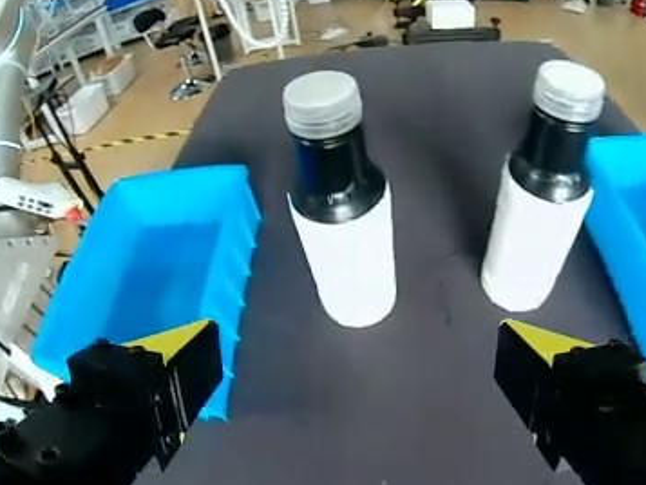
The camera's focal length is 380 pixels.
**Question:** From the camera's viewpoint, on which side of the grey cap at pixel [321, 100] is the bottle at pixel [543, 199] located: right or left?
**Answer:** right

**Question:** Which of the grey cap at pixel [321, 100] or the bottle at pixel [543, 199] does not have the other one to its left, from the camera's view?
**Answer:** the grey cap

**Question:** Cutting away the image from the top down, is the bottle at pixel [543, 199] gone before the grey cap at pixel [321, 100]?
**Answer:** no

